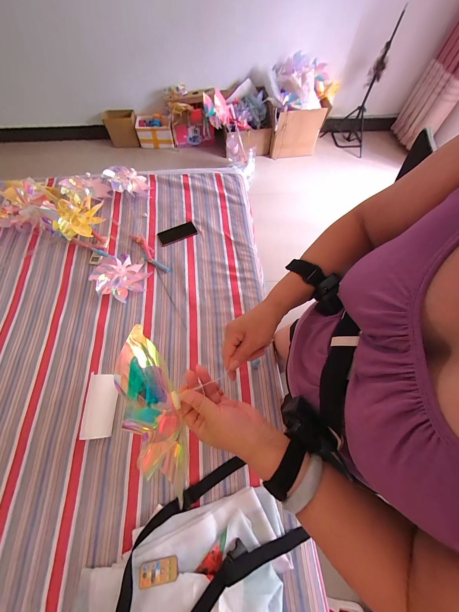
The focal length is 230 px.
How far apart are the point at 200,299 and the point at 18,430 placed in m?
0.672

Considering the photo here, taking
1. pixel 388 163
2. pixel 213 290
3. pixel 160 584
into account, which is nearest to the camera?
pixel 160 584

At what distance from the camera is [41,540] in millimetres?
594

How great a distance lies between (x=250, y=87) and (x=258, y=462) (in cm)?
208.4

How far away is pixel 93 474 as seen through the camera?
0.654 m

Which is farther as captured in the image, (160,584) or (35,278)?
(35,278)

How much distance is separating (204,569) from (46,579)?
1.270 feet

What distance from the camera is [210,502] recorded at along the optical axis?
2.006ft

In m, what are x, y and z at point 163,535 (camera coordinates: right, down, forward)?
(-0.160, 0.556, 0.563)

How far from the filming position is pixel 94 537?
0.583 metres

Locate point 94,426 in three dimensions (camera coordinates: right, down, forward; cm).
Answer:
(-36.6, 32.7, 63.1)

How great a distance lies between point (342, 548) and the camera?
0.704 feet

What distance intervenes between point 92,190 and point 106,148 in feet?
4.293

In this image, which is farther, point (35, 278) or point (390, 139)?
point (390, 139)

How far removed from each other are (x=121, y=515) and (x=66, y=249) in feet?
3.056

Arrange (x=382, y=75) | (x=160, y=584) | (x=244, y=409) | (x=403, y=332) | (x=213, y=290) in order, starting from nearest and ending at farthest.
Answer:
(x=403, y=332)
(x=244, y=409)
(x=160, y=584)
(x=213, y=290)
(x=382, y=75)

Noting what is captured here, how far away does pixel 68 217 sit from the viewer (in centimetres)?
93.3

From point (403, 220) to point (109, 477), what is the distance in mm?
866

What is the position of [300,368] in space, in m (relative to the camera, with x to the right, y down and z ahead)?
(0.102, 0.090, 0.333)

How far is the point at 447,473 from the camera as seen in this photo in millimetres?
150

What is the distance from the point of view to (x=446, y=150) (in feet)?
0.762

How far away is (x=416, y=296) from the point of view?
0.631ft

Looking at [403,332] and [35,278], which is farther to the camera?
[35,278]
